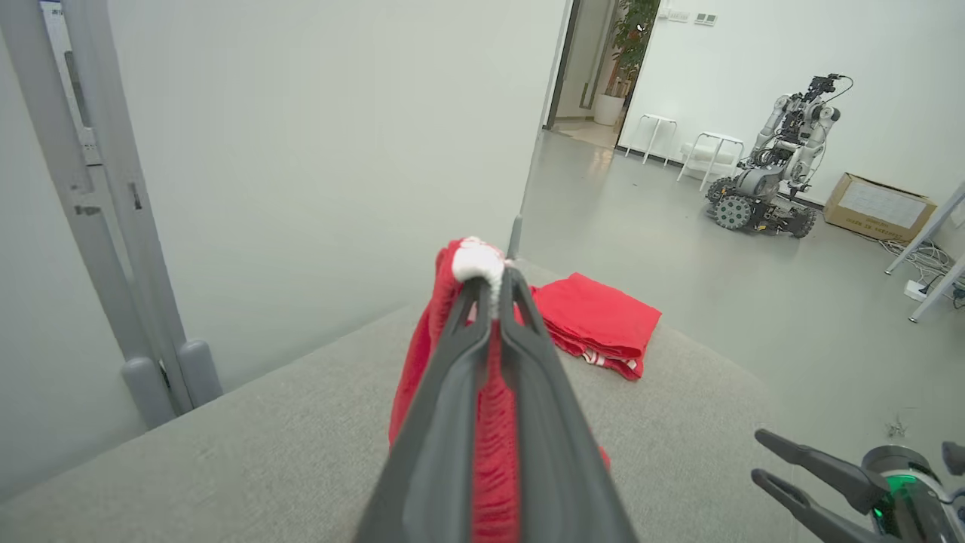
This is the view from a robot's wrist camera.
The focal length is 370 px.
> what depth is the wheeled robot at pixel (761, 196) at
2.244 metres.
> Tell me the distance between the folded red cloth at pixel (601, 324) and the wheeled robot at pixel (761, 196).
2.392 metres.
